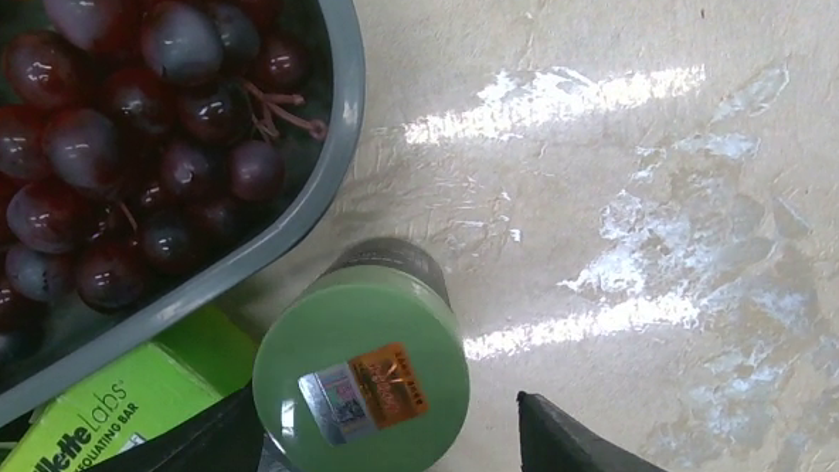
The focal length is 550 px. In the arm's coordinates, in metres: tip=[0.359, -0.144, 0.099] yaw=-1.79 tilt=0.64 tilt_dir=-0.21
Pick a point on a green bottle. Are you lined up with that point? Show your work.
Green bottle: pixel (362, 386)
Where the gripper would land if it went straight down: (389, 403)
Error right in the picture ≈ -0.007 m
Error up in the picture ≈ 0.011 m
Picture right, in the arm's axes = (cos(yaw), sin(yaw)) = (cos(-1.79), sin(-1.79)) = (-0.217, -0.976)
Picture up, in the arm's axes = (-sin(yaw), cos(yaw)) = (0.976, -0.217)
Move = error right · picture right + error up · picture up = -0.007 · (-0.217, -0.976) + 0.011 · (0.976, -0.217) = (0.012, 0.004) m
New position = tip + move = (0.359, -0.144) + (0.012, 0.004) = (0.371, -0.140) m
Distance to move = √(0.012² + 0.004²) = 0.013 m
Lined up (within 0.02 m)? 0.013 < 0.02, so yes
